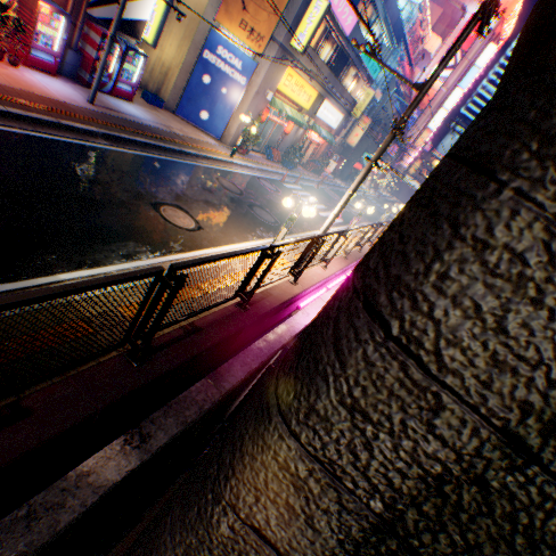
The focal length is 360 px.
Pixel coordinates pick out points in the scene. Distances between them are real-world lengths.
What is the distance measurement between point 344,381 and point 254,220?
14377 mm

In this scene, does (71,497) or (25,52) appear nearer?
(71,497)

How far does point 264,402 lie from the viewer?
45.1 inches

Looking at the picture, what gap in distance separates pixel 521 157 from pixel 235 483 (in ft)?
3.82

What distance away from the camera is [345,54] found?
27254mm

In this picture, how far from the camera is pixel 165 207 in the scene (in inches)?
442

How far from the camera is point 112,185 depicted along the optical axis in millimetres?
10472

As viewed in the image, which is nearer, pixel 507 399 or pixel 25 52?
pixel 507 399

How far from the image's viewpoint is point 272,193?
2052 centimetres

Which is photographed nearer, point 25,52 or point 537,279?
point 537,279

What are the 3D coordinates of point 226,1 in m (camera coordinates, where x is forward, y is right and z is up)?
(18.38, -2.35, 12.72)

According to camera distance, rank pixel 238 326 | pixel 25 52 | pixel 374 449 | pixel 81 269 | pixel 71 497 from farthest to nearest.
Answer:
pixel 25 52 → pixel 81 269 → pixel 238 326 → pixel 71 497 → pixel 374 449

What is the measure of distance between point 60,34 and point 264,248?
13.0 metres

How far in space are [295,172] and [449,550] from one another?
2973cm

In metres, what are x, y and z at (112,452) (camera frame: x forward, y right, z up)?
(4.06, -1.88, -2.00)

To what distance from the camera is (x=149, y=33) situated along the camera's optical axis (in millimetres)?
19634

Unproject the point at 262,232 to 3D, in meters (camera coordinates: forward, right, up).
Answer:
(14.36, -0.57, 1.67)

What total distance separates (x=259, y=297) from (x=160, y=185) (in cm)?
704

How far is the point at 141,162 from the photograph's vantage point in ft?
42.9

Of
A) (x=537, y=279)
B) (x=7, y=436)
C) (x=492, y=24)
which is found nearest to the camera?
(x=537, y=279)

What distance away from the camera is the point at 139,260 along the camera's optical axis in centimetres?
829

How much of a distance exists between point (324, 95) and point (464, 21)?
45918 millimetres

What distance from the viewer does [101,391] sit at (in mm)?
3752
